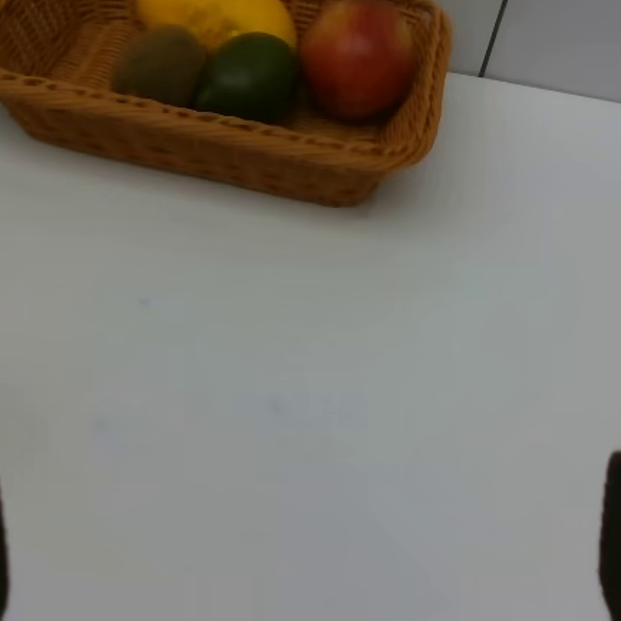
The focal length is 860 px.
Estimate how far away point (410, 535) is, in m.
0.411
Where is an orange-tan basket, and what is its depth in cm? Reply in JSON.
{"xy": [42, 46], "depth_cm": 61.3}
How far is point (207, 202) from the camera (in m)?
0.555
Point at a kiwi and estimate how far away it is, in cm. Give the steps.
Pixel: (159, 65)
Endpoints: (124, 54), (200, 71)
Span in pixels = √((200 - 124)² + (71 - 54)²) = 78 px
True span ≈ 4.9 cm
Distance = focal length × true span / span in pixels = 860 × 4.9 / 78 = 54.0 cm
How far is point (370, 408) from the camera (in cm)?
45.8
